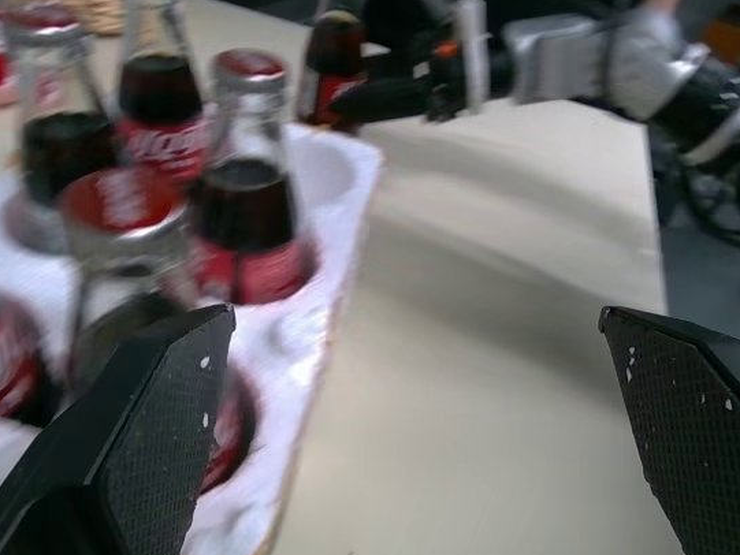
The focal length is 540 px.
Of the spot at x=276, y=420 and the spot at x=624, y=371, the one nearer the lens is the spot at x=624, y=371.
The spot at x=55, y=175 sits 22.9 cm from the camera.
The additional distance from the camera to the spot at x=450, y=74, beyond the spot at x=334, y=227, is 6.0 cm.
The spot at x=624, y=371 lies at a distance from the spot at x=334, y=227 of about 21.2 cm.
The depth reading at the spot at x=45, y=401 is 19.5 cm.
